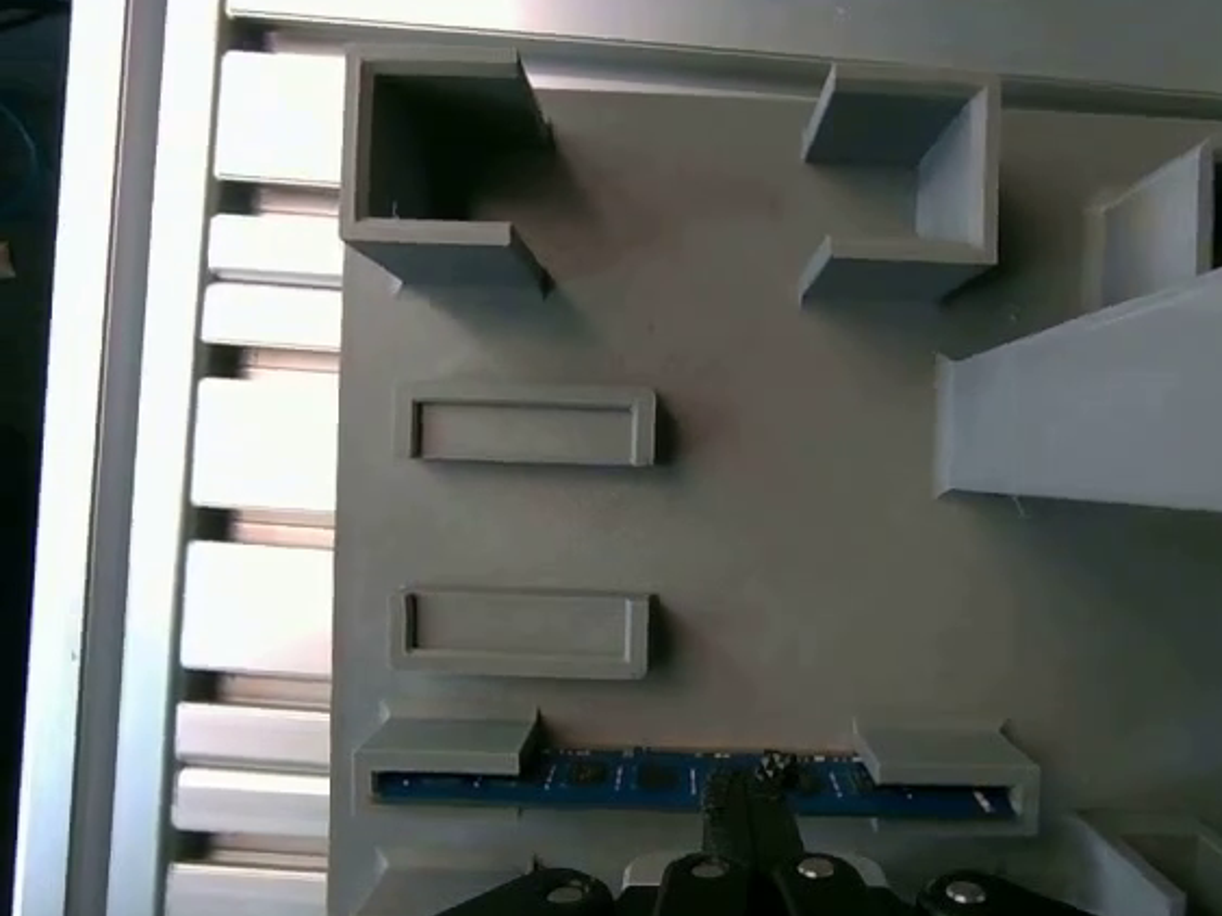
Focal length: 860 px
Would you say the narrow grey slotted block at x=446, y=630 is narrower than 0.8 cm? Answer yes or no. no
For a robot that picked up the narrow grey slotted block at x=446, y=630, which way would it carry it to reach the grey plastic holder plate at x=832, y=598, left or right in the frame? right
